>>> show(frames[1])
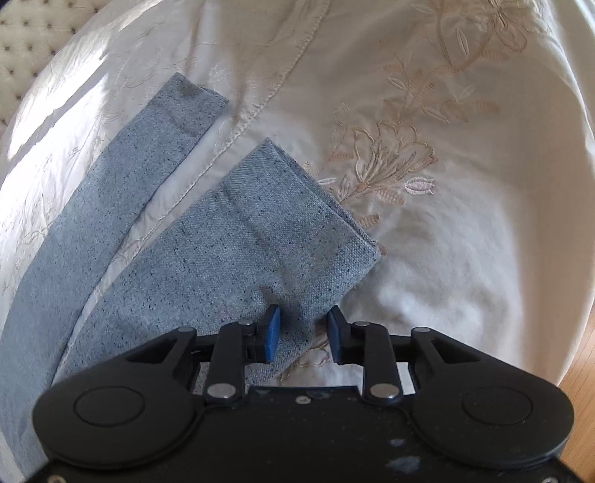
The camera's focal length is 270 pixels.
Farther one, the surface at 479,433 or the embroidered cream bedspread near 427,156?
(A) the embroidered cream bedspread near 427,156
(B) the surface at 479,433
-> A
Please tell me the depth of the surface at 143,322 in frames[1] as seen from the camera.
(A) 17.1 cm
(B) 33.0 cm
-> A
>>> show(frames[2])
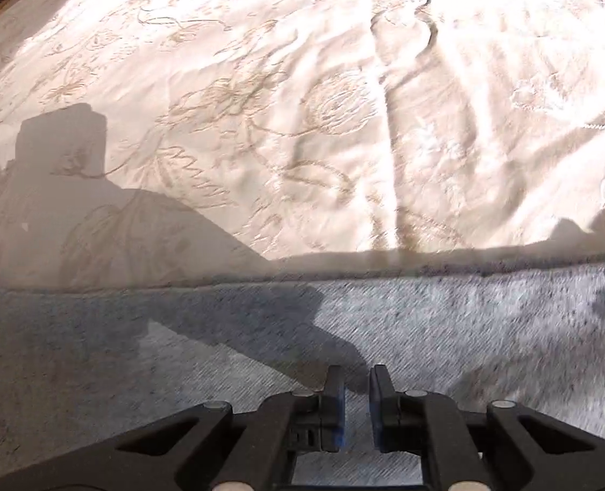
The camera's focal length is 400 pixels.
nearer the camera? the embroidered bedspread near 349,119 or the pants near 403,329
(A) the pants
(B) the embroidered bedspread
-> A
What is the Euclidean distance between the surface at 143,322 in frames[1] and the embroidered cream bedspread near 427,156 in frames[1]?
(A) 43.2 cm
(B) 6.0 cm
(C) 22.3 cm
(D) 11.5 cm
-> C
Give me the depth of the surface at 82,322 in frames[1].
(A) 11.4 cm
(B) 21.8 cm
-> B
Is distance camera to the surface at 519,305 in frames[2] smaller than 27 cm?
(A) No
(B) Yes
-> B
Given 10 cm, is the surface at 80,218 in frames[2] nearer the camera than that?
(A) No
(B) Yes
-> A
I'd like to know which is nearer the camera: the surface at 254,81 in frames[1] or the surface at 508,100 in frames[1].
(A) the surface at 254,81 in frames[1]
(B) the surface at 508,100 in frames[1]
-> B
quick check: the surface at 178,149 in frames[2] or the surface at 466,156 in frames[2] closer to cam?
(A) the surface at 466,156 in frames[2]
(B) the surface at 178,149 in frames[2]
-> A
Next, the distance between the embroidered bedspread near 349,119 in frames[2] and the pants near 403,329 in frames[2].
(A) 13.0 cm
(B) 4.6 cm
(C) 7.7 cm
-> A
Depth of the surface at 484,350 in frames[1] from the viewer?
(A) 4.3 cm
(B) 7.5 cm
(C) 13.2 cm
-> C
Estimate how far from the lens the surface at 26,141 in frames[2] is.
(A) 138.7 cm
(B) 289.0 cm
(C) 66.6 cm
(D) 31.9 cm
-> D
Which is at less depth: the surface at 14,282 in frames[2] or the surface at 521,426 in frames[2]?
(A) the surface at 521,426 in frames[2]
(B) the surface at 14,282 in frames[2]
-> A
